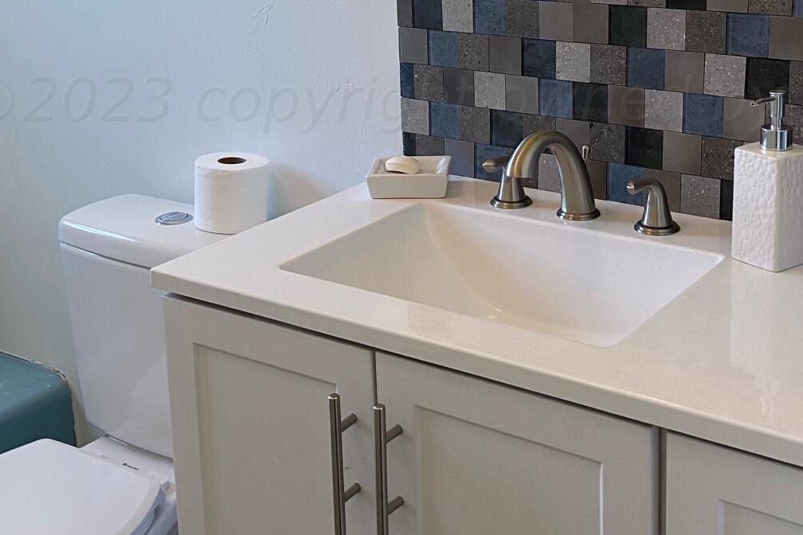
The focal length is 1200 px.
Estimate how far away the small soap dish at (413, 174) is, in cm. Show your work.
Endpoints: (366, 177), (448, 177)
True size ~ 11.0 cm
Size in pixels = 448 - 366 = 82 px
Distance = focal length * true size / size in pixels = 1200 * 11.0 / 82 = 161.0 cm
